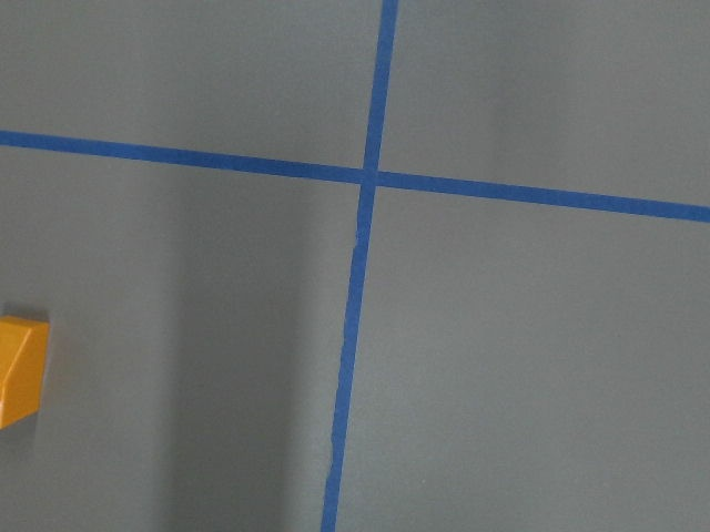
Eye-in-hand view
> Say the depth of the surface at 565,420. (in inches) Leave out the unit.
13.3
> depth of the surface at 145,261
(in inches) Leave out the unit.
13.6
> What's the z-distance of the surface at 160,307 from the camera, in inches? Leave out the unit.
13.6
> How far is the surface at 212,208 from where the picture was taken, in inches? Leave out the unit.
13.4
> Give the depth of the surface at 374,195 relative to the camera. (in inches) Leave out the unit.
13.2
